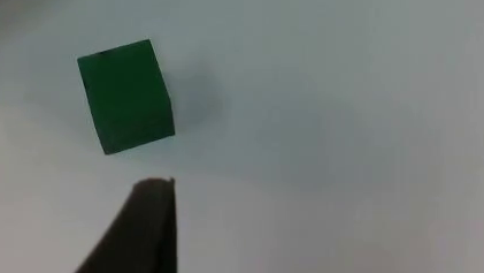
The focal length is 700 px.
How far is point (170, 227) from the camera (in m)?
0.102
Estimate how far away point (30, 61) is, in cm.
50.0
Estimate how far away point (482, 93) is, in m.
0.484
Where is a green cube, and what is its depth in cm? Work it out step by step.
Location: (121, 77)
Edge pixels: (114, 49), (141, 144)
Size in the image = √((141 − 114)² + (144 − 49)²) = 99 px
Real size ≈ 6.5 cm
Distance from the camera = focal length × real size / size in the image = 700 × 6.5 / 99 = 46.0 cm
